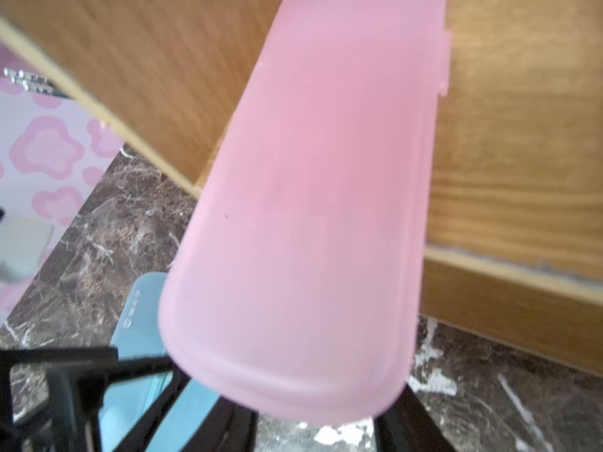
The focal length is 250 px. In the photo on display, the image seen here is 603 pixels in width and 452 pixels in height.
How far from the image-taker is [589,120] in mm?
79

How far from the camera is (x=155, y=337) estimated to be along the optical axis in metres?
0.275

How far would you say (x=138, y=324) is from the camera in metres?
0.283

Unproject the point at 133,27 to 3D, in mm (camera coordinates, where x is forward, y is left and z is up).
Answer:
(83, 54, 59)

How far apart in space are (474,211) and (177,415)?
0.282 meters

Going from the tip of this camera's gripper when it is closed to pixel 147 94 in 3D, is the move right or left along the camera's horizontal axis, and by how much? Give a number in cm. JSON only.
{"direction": "left", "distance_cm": 5.8}

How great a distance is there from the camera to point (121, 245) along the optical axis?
365mm

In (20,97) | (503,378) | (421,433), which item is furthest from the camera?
(20,97)

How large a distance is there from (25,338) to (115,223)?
172 millimetres

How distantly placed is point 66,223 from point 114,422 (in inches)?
13.92

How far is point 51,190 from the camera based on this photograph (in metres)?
0.427

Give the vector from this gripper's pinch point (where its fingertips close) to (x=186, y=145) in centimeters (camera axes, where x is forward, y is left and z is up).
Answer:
(1.4, 5.2, 8.3)

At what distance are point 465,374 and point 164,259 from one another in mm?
344

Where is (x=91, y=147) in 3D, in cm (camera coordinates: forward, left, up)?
(46.0, 37.1, 12.9)

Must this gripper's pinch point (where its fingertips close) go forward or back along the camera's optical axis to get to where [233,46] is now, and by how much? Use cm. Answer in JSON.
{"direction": "forward", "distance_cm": 2.5}

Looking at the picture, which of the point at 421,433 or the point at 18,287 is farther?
the point at 18,287

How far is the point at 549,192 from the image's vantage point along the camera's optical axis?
7.5 centimetres

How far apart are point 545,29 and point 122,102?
6.28 inches

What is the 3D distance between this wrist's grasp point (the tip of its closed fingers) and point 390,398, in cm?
4.1

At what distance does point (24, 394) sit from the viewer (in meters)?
0.312

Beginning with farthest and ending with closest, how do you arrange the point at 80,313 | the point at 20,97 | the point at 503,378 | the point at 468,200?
the point at 20,97 → the point at 80,313 → the point at 503,378 → the point at 468,200

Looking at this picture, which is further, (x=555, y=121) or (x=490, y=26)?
(x=490, y=26)

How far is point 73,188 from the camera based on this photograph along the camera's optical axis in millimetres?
451

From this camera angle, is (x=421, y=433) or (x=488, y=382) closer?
(x=421, y=433)

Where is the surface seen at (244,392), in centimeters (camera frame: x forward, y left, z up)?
(6.4, 1.4, -3.9)

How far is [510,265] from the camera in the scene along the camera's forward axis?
0.235ft

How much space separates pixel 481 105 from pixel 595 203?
46mm
